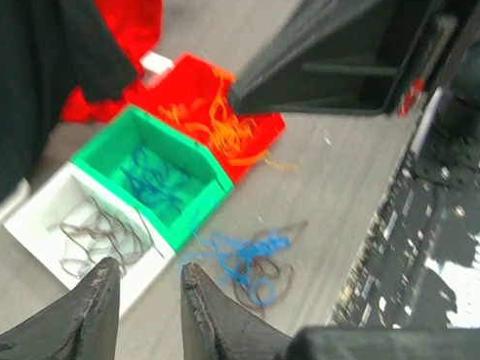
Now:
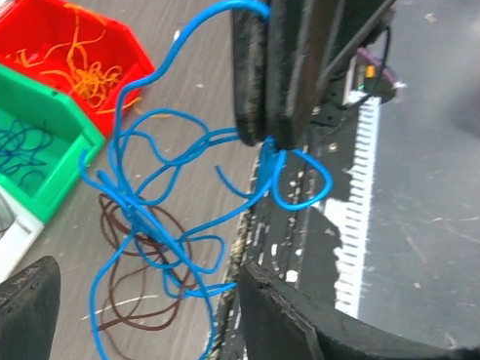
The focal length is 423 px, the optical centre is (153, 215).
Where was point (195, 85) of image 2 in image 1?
[322, 139]
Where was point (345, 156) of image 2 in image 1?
[474, 223]
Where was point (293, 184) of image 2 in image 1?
[410, 243]
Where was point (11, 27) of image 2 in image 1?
[167, 86]
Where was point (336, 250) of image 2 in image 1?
[449, 314]
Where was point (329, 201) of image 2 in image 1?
[447, 264]
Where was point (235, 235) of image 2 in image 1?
[344, 283]
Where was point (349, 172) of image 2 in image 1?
[476, 238]
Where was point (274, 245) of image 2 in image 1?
[383, 299]
